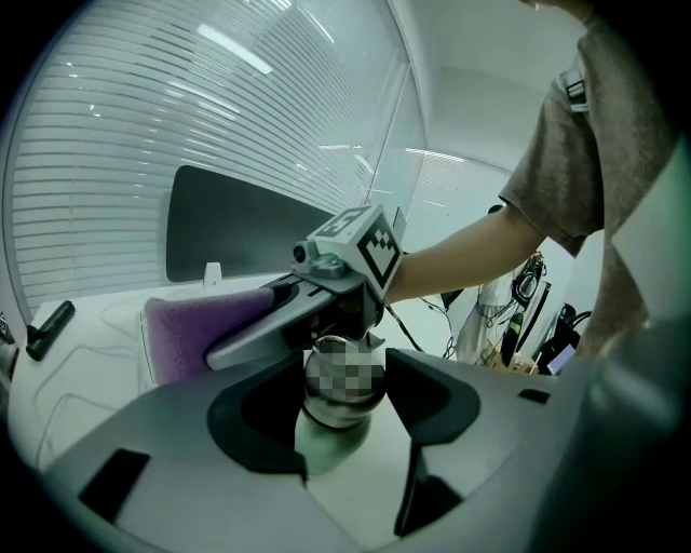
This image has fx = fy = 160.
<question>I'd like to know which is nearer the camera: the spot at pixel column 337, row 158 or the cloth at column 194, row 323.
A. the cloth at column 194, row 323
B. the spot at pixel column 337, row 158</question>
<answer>A</answer>
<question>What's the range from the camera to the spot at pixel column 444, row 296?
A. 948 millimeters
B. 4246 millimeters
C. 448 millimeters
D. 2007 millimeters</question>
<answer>A</answer>
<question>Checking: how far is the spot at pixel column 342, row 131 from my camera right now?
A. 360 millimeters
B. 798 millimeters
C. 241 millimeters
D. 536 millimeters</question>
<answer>D</answer>
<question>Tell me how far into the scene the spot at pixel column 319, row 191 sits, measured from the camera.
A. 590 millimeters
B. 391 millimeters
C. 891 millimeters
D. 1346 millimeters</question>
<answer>A</answer>
